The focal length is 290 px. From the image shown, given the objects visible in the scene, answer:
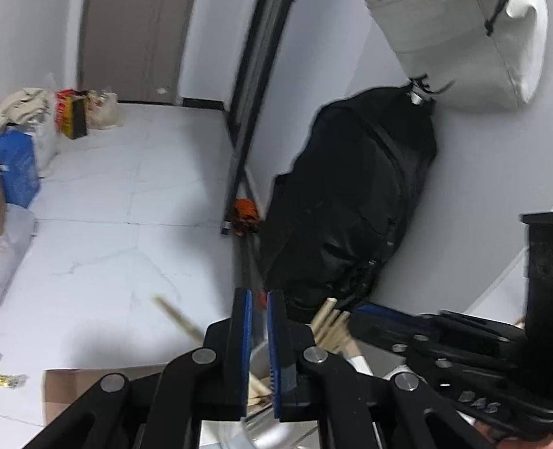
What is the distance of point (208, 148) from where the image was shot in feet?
5.516

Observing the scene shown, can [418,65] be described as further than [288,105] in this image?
No

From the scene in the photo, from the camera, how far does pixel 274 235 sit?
1.977 feet

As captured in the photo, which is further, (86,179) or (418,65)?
(86,179)

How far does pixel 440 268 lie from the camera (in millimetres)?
400

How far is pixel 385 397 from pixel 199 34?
234.2cm

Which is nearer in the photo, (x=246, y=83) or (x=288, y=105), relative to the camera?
(x=288, y=105)

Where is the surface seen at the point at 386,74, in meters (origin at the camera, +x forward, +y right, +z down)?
(0.514, 0.229, -0.303)

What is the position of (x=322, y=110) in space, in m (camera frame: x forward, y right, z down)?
(0.469, 0.080, -0.194)

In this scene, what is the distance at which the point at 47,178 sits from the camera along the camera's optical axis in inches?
42.31

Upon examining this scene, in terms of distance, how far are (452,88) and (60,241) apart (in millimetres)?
1184

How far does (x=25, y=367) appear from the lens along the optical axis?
506mm

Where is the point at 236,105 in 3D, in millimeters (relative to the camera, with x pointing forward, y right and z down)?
(1989, -276, -858)

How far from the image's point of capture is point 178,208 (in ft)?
3.953

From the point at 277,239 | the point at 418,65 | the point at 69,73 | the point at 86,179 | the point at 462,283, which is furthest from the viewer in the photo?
the point at 69,73

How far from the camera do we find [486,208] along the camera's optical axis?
324mm

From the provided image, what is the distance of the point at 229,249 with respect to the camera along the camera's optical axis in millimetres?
1108

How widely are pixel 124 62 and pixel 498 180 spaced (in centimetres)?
238.7

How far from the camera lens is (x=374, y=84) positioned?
556mm

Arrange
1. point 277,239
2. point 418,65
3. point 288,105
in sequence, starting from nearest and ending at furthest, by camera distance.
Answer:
point 418,65 → point 277,239 → point 288,105

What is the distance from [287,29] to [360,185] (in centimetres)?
98.1

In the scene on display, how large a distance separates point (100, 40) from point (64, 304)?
197.9 centimetres

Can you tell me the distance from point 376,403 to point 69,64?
8.261 ft
